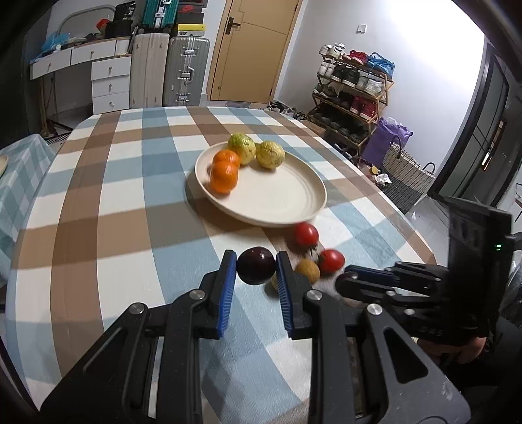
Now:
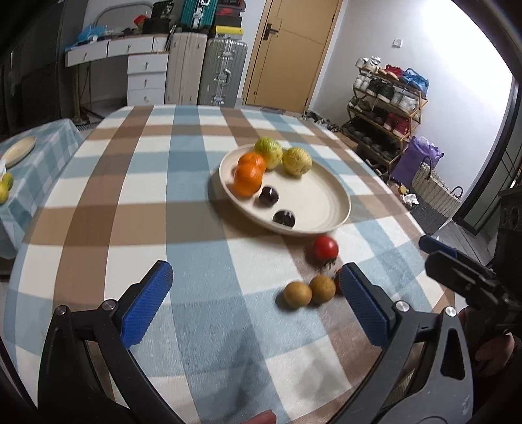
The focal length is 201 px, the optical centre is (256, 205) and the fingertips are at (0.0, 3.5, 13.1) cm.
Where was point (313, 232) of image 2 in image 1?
[293, 222]
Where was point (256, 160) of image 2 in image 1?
[230, 157]
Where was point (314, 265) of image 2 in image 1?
[297, 252]
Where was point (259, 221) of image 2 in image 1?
[239, 216]
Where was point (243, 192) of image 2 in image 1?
[220, 190]
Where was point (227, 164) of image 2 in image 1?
[202, 164]
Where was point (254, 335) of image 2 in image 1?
[250, 324]
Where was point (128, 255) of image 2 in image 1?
[117, 265]
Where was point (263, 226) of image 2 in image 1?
[243, 221]
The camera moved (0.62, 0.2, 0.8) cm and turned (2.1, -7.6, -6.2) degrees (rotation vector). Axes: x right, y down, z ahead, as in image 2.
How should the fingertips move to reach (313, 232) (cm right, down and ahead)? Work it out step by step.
Match in image 1: (293, 222)
Lens distortion: small
Corrected for the turn = (293, 222) rotated by (-2.1, 7.6, 6.2) degrees = (319, 236)
Parallax in x = 319 - 313 = 6 px, too small to triangulate
Depth by eye ~ 25.0 cm
Right of the camera ~ 7.4 cm
Down from the camera ~ 3.4 cm
From the fingertips = (right, down, depth) - fingertips = (7.4, 3.4, 25.0) - (0.0, 3.5, 13.1) = (7.4, -0.1, 11.9) cm
If I closed now, would that point be between the fingertips? no
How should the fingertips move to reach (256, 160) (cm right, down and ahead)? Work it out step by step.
Match in image 1: (230, 157)
Lens distortion: small
Corrected for the turn = (230, 157) rotated by (-2.1, 7.6, 6.2) degrees = (262, 164)
Parallax in x = 262 - 256 = 6 px, too small to triangulate
Depth by eye ~ 32.6 cm
Right of the camera = (x - centre x) * depth / focal length = (256 - 256) * 32.6 / 201 = 0.0 cm
Down from the camera = (y - centre y) * depth / focal length = (160 - 205) * 32.6 / 201 = -7.3 cm
From the fingertips = (right, down, depth) - fingertips = (0.0, -7.3, 32.6) - (0.0, 3.5, 13.1) = (0.0, -10.8, 19.5) cm
If I closed now, would that point be between the fingertips? no
